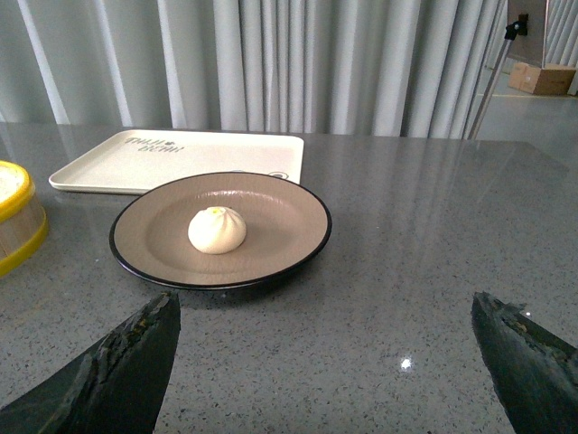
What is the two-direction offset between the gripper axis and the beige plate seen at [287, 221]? Move 1.1 cm to the left and 13.0 cm down.
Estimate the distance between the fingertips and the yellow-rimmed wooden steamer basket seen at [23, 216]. 39.9 cm, roughly.
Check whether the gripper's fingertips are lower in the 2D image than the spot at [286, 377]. No.
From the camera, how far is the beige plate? Its depth is about 40.0 cm.
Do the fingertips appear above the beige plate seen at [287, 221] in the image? No.
